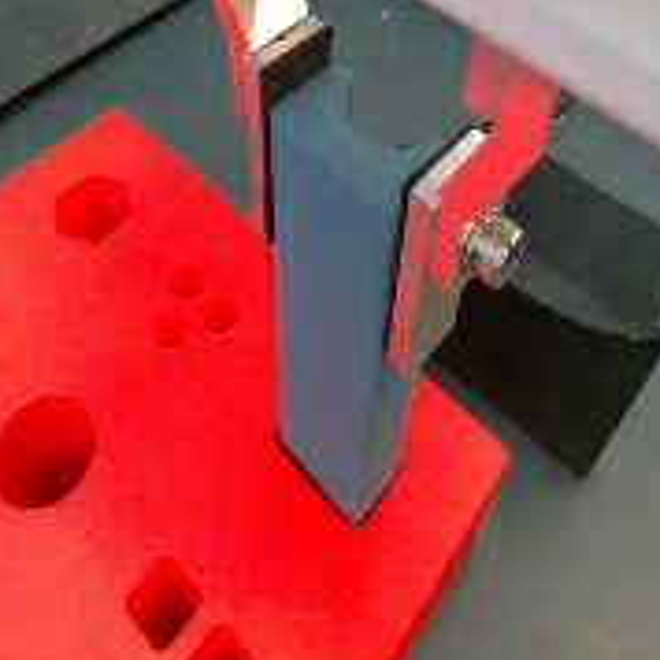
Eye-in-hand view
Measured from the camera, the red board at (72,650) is 16.2 cm away.
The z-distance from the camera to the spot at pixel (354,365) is 14.3 cm.
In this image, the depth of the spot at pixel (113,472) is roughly 19.1 cm.
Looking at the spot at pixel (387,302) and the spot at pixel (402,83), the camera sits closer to the spot at pixel (387,302).
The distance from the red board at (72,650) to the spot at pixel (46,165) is 17.6 cm.
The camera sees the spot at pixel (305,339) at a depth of 15.3 cm.
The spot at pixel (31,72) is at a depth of 37.1 cm.
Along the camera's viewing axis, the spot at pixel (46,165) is 26.9 cm out.
